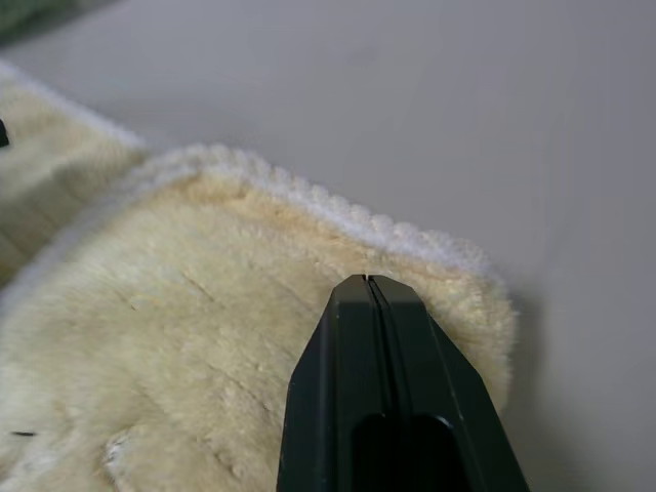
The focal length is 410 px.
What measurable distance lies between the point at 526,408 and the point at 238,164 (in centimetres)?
10.7

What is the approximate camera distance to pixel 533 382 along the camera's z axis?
0.092 metres

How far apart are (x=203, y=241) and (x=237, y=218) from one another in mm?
12

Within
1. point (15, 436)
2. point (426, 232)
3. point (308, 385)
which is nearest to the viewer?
point (308, 385)

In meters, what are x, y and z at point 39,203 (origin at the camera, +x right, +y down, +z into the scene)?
(-0.101, -0.015, 0.143)

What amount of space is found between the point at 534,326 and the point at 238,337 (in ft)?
0.240

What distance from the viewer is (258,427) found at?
0.080 m

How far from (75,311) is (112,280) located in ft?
0.039

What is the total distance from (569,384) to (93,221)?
0.462 feet

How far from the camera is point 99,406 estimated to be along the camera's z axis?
0.089m

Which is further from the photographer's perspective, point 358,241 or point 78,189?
point 78,189

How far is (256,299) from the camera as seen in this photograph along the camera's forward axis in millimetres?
100

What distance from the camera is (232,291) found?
0.336 ft

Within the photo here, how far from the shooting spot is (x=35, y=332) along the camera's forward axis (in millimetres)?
108

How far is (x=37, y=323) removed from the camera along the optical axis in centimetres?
11.0

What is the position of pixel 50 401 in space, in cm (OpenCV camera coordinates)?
(-6.5, 3.7, 9.5)

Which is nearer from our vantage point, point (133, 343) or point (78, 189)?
point (133, 343)

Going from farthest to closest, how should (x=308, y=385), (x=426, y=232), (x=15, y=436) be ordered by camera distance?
1. (x=426, y=232)
2. (x=15, y=436)
3. (x=308, y=385)

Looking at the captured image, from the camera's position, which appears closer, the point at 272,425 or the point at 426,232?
the point at 272,425

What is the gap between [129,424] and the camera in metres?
0.085

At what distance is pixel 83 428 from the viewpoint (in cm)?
8.7

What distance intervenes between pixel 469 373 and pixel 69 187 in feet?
0.487

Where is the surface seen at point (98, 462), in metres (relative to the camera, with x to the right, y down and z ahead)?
(-0.046, 0.044, 0.081)
